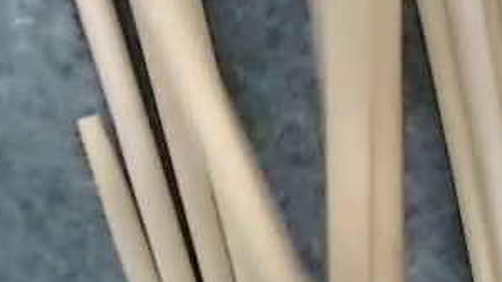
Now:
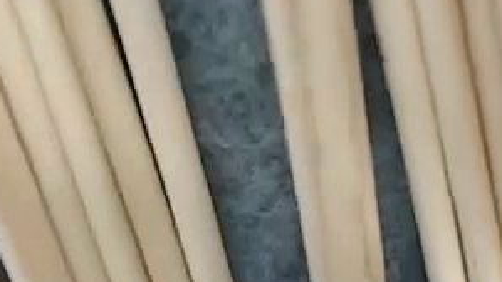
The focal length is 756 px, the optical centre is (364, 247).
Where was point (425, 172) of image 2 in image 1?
[468, 149]
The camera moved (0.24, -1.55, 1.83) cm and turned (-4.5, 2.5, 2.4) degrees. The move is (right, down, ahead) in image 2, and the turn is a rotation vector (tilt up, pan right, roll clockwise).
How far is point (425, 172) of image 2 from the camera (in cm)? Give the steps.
Same point in image 1: (468, 149)
Lens distortion: small
Corrected for the turn = (468, 149) rotated by (4.5, -2.5, -2.4) degrees = (430, 85)
Parallax in y = 85 - 172 = -87 px
Pixels from centre = 85 - 247 = -162 px
Depth = (focal length · move down - pixels from centre · move ahead) / parallax = (756 · (-1.55) - (-162) · 1.83) / (-87) = (-1171.8 - (-296.46)) / (-87) = -875.34 / (-87) = 10.1 cm
